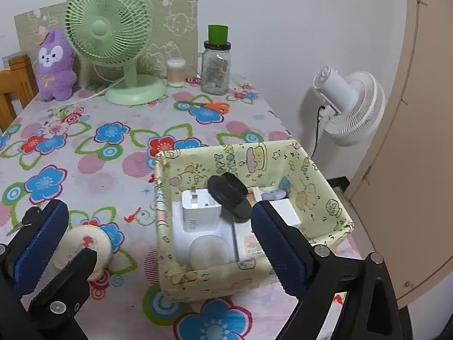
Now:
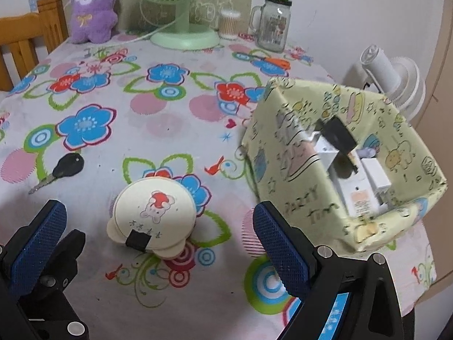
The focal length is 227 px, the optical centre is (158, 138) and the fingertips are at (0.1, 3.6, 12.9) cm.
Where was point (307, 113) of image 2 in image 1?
[201, 172]
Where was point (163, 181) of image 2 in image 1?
[91, 228]
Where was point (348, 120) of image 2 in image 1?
[250, 170]
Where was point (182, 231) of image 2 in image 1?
[100, 263]
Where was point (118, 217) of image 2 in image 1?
[60, 252]
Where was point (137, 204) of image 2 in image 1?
[73, 243]
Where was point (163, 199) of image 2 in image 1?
[89, 241]
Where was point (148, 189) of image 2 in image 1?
[80, 234]
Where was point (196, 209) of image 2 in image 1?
[112, 248]
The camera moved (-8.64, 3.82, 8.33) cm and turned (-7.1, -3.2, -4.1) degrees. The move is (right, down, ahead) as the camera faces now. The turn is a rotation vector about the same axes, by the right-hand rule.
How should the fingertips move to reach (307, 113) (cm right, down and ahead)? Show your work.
Same point in image 1: (201, 172)
Lens distortion: too large to triangulate
Depth ≈ 19.6 cm
Right of the camera ≈ 15.4 cm
Down from the camera ≈ -2.5 cm
From the fingertips = (right, down, depth) - fingertips = (15.4, -2.5, 19.6) - (0.1, 3.6, 12.9) = (15.3, -6.1, 6.7) cm
Between the fingers? no
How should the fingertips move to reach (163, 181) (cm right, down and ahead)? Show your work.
Same point in image 1: (91, 228)
Lens distortion: too large to triangulate
Depth ≈ 21.5 cm
Right of the camera = (x - centre x) * depth / focal length = (163 - 158) * 21.5 / 227 = 0.5 cm
Down from the camera = (y - centre y) * depth / focal length = (181 - 138) * 21.5 / 227 = 4.1 cm
From the fingertips = (right, down, depth) - fingertips = (0.5, 4.1, 21.5) - (0.1, 3.6, 12.9) = (0.4, 0.5, 8.6) cm
Between the fingers? no
